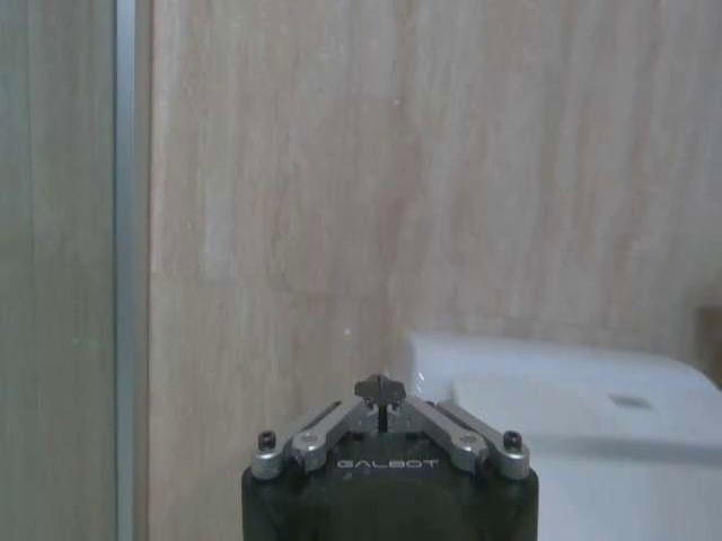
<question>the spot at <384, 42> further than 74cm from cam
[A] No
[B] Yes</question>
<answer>A</answer>
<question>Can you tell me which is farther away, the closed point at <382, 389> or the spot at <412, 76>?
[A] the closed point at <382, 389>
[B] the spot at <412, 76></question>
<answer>B</answer>
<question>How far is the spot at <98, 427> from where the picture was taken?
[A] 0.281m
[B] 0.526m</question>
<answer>B</answer>
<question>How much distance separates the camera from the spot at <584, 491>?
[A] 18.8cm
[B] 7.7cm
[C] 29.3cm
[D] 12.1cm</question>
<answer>C</answer>
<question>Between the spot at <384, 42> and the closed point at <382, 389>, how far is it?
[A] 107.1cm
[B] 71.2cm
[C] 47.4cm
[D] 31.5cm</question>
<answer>C</answer>
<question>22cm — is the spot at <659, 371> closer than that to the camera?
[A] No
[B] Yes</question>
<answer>A</answer>
